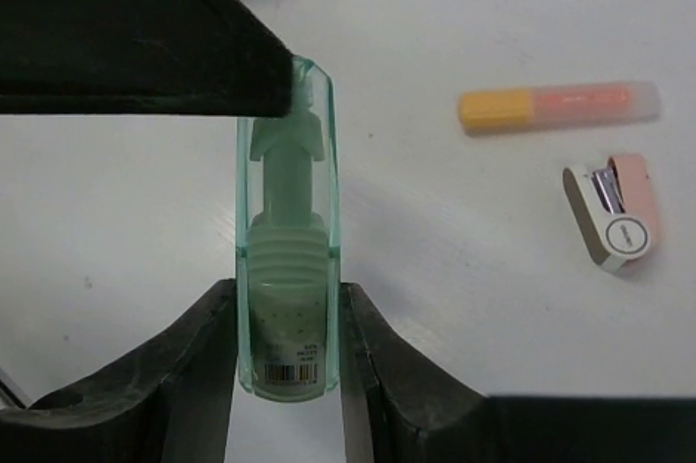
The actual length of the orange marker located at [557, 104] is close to 12 centimeters.
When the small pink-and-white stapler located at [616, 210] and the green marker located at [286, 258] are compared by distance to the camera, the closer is the green marker.
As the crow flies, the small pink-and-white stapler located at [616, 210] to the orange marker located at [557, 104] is 8 centimeters.
